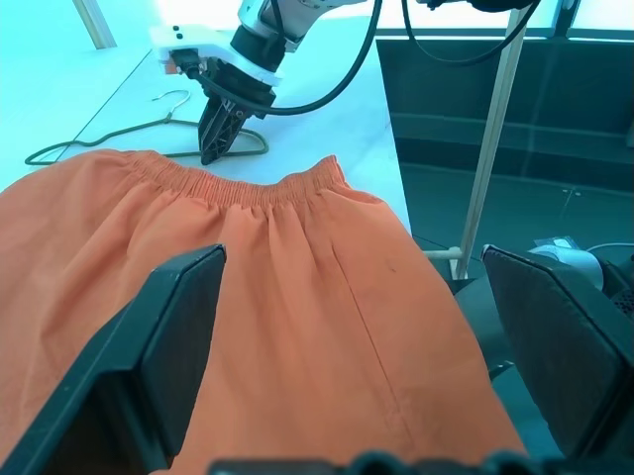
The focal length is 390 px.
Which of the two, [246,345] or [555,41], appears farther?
[555,41]

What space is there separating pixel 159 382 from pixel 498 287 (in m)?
0.080

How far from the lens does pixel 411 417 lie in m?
0.193

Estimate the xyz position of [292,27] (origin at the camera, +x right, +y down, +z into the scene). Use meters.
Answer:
(-0.021, -0.186, 0.338)

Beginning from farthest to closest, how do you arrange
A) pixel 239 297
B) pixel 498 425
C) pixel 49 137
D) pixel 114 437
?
pixel 49 137 → pixel 239 297 → pixel 498 425 → pixel 114 437

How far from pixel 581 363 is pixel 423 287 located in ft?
0.566

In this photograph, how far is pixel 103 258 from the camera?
0.282 metres

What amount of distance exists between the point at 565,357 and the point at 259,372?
0.571ft

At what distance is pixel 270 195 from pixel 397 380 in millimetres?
184

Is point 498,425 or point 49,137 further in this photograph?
point 49,137

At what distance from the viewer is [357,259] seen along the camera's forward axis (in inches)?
10.41

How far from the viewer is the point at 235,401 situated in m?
0.207

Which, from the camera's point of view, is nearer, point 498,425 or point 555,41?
point 498,425

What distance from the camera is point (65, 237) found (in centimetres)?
30.5

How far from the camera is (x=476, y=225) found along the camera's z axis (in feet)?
2.869

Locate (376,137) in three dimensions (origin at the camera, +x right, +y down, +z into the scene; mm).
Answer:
(60, -104, 395)

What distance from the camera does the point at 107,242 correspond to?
0.950 feet

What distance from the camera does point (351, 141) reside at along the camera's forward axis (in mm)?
397

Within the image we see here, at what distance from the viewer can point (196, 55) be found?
1.066 ft

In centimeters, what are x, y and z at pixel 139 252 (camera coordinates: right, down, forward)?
(-12.7, 0.9, 27.8)

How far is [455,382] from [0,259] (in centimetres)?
33.0

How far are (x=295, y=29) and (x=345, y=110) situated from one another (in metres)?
0.119

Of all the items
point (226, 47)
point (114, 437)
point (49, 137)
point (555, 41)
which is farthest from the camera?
point (555, 41)
